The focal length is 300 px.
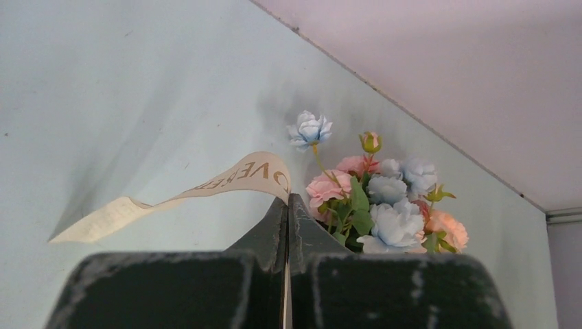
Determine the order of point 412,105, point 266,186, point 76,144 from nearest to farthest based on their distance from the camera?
point 266,186
point 76,144
point 412,105

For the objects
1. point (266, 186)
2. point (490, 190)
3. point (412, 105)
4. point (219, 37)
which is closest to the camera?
point (266, 186)

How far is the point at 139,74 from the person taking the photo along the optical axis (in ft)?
1.141

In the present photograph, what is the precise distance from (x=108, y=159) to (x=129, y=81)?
9.8cm

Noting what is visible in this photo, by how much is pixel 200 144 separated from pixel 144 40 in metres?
0.148

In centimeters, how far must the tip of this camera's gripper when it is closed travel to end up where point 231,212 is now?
21.8

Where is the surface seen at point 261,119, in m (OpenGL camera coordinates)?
(-0.043, 0.064, -0.412)

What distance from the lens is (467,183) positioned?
1.998ft

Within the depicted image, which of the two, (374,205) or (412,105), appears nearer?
(374,205)

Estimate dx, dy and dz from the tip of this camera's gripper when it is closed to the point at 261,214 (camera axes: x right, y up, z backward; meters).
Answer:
(-0.037, -0.045, -0.221)

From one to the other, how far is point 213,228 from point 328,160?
0.199m

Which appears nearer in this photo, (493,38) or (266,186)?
(266,186)

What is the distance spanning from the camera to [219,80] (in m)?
0.398

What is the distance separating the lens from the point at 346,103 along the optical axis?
19.83 inches

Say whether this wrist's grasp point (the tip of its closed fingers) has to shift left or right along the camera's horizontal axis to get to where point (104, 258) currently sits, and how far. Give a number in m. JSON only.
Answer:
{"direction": "left", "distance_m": 0.019}

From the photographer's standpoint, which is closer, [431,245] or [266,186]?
[266,186]

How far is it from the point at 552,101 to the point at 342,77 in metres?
0.345

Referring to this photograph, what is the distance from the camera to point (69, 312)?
30 millimetres

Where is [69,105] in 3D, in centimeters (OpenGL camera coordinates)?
(-23.2, 6.2, -30.3)

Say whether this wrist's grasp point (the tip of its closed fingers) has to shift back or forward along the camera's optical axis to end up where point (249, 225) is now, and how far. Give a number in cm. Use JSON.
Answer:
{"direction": "forward", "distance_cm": 20.9}

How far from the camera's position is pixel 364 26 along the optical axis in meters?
0.466

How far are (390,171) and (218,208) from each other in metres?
0.228

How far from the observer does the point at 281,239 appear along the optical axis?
0.091 m

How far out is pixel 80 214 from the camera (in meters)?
0.281

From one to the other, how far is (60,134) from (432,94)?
21.95 inches

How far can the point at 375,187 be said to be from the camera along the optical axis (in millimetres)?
375

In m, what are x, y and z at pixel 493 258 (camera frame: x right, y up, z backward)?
(0.394, -0.184, -0.575)
